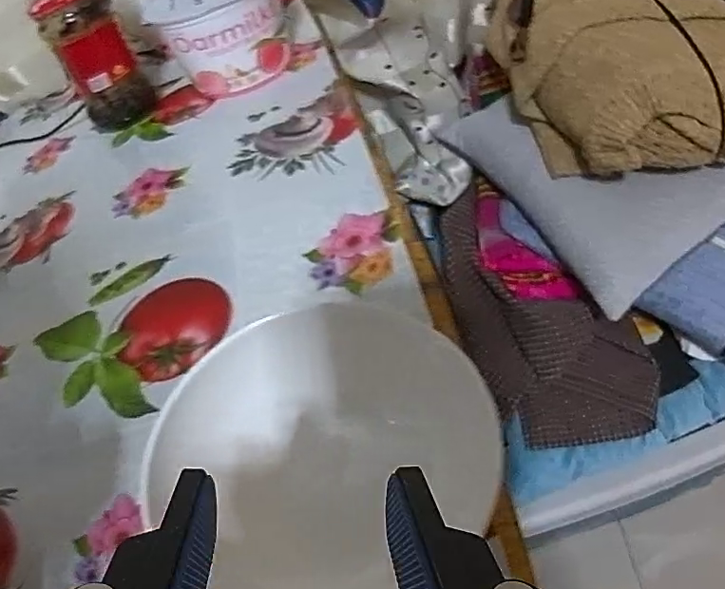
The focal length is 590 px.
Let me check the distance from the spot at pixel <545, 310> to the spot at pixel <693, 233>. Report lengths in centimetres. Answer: Roughly 16.2 centimetres in a straight line.
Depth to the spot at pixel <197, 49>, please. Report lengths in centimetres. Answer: I'd estimate 40.7 centimetres.
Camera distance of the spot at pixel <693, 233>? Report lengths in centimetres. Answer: I'd say 46.0 centimetres.
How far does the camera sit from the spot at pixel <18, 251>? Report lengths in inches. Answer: Looks like 15.0 inches.
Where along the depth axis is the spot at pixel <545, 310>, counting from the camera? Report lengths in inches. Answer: 21.5 inches, roughly.
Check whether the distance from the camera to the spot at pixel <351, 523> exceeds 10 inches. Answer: No.
